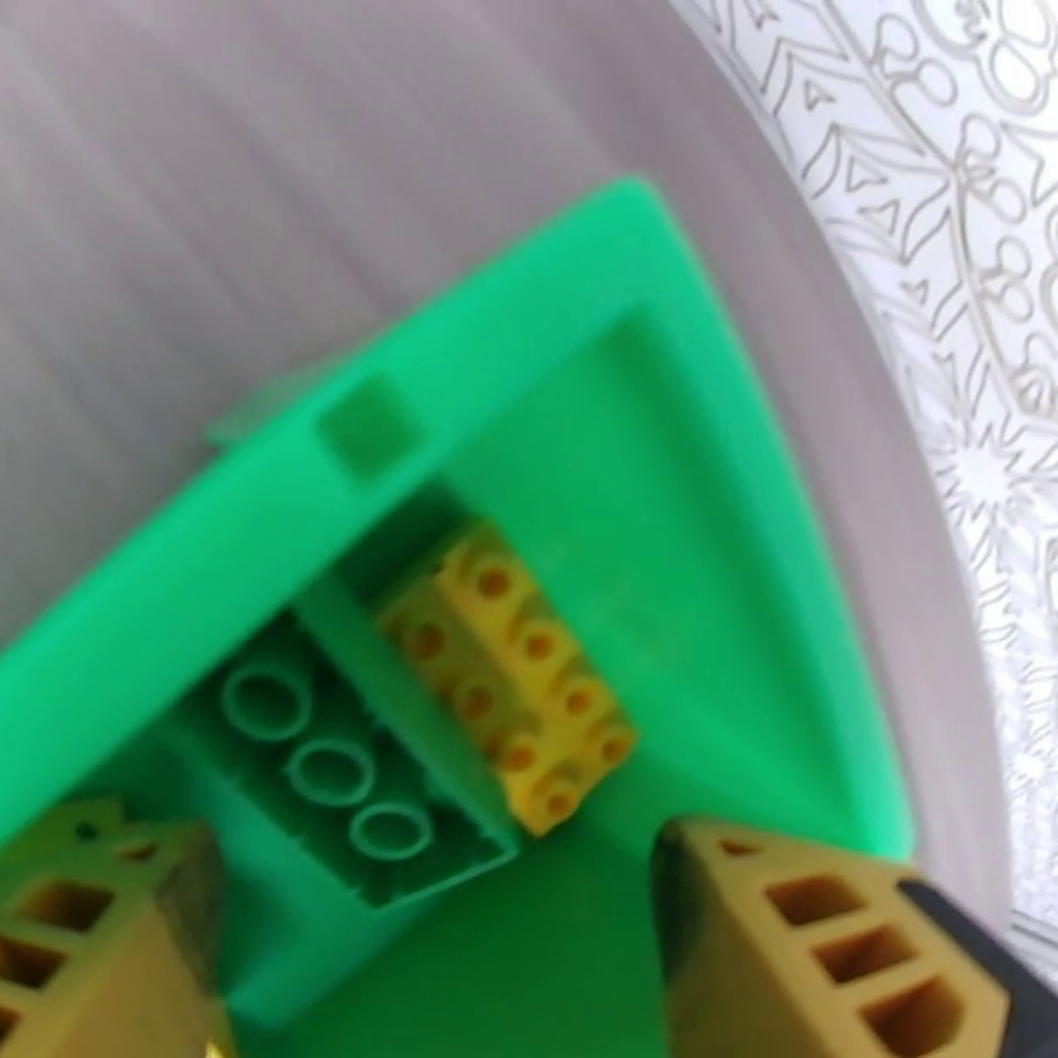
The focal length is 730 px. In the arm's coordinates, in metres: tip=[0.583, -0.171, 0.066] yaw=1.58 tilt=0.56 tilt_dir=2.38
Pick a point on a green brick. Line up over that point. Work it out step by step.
Green brick: at (345, 783)
Where the gripper would land: (373, 786)
Error right in the picture ≈ -0.004 m
Error up in the picture ≈ 0.000 m
Picture right, in the arm's axes = (cos(yaw), sin(yaw)) = (cos(1.58), sin(1.58)) = (-0.009, 1.000)
Picture up, in the arm's axes = (-sin(yaw), cos(yaw)) = (-1.000, -0.009)
Move = error right × picture right + error up × picture up = -0.004 × (-0.009, 1.000) + 0.000 × (-1.000, -0.009) = (0.000, -0.004) m
New position = tip + move = (0.583, -0.171) + (0.000, -0.004) = (0.583, -0.175) m
Length of the move = √(0.000² + (-0.004)²) = 0.004 m
Lined up to begin with (within 0.02 m)? 0.004 < 0.02, so yes
